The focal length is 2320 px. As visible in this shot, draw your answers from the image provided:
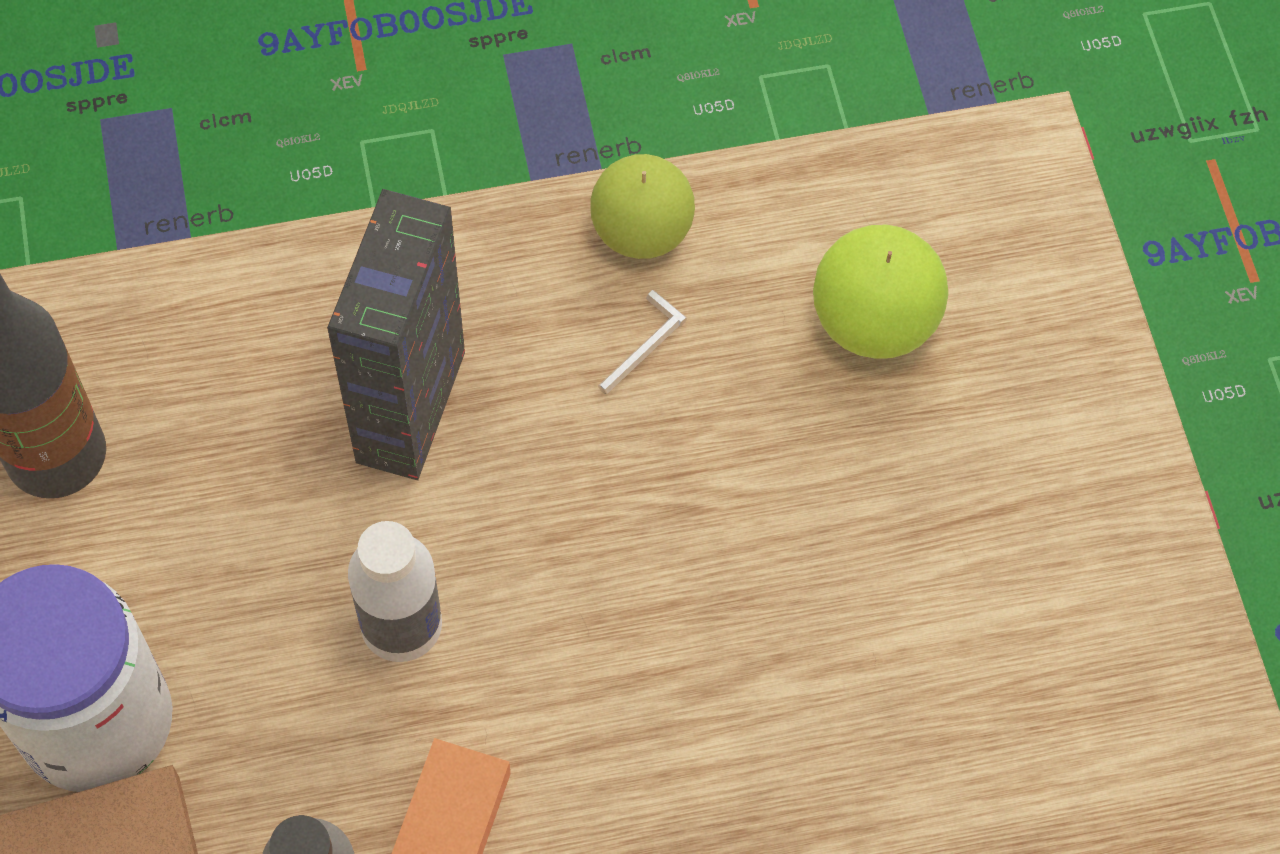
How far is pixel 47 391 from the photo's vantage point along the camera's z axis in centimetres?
125.0

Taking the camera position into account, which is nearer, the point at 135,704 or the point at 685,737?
the point at 135,704

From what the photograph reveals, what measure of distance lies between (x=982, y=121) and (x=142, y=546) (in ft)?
1.932

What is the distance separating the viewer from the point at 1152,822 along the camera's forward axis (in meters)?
1.288

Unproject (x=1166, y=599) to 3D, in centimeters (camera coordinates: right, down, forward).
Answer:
(30.6, 10.0, 134.5)

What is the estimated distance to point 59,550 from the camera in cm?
134.2

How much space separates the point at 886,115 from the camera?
7.322 ft

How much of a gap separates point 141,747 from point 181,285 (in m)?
0.307

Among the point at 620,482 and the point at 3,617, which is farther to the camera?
the point at 620,482

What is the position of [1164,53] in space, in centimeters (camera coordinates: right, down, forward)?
(51.4, -36.6, 227.0)

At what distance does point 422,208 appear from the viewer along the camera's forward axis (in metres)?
1.244

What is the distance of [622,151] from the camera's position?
7.242 ft

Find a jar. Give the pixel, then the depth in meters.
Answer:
[78, 679], 1.165 meters

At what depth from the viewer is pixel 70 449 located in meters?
1.314

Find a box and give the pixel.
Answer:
(399, 333)

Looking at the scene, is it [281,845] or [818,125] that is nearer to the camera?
[281,845]

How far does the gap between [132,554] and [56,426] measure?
99 mm

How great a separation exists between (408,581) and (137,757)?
18.0cm

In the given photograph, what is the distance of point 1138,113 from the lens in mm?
2240
